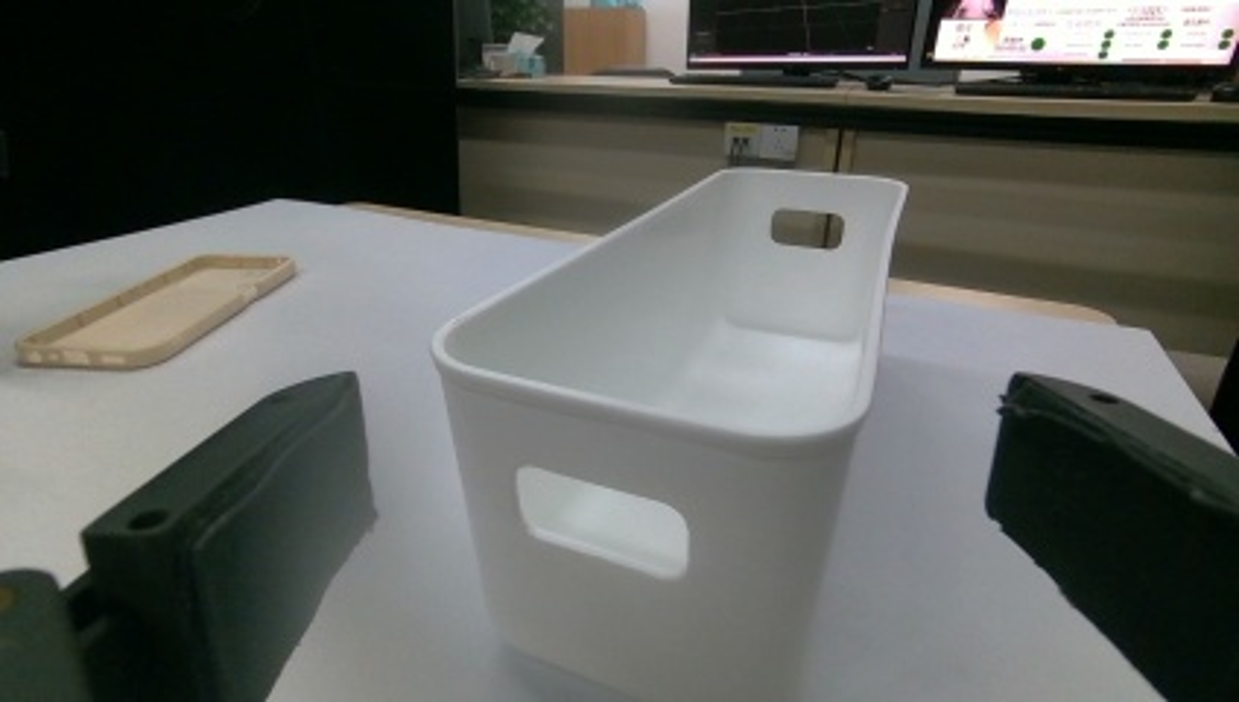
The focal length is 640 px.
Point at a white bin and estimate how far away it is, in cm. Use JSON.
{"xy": [656, 375], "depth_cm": 30.5}
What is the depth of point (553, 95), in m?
1.300
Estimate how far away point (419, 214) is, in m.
0.727
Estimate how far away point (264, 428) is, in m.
0.071
